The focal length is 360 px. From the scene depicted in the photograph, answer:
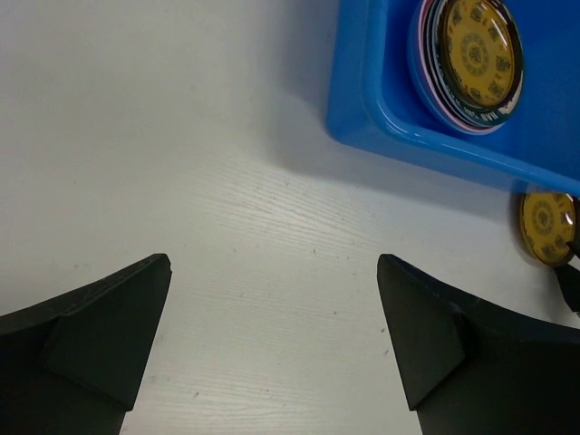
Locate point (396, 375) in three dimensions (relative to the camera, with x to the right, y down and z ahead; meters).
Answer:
(0.125, 0.184, 0.423)

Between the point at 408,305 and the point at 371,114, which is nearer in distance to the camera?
the point at 408,305

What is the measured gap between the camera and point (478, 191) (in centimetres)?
49.4

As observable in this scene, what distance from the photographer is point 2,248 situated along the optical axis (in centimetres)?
27.7

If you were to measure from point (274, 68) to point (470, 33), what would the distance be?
26.5 centimetres

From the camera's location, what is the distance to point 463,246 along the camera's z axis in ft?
1.567

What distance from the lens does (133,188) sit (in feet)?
1.042

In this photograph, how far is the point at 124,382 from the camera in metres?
0.106

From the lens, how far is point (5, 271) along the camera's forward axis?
0.278 meters

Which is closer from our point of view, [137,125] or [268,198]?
[137,125]

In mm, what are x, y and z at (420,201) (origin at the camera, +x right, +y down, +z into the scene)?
(164, -27, 451)

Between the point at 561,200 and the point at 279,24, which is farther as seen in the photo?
the point at 561,200

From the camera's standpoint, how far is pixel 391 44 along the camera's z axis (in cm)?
44.1

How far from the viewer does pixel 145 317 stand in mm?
121

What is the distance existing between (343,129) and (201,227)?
0.172 m

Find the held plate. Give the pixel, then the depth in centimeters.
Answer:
[546,227], 54.6 centimeters

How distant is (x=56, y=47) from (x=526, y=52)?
61.4 centimetres

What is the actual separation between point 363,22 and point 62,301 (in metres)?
0.306
